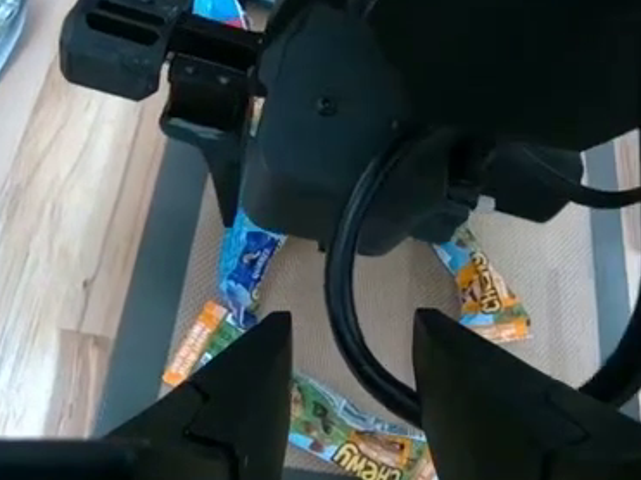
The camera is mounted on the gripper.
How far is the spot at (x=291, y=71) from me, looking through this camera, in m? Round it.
0.13 m
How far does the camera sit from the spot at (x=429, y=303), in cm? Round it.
32 cm
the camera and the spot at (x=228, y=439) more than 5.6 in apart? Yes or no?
No
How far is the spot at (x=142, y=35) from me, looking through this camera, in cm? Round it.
18 cm
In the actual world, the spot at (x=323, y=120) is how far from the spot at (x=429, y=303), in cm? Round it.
20 cm
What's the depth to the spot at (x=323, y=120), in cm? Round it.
14 cm
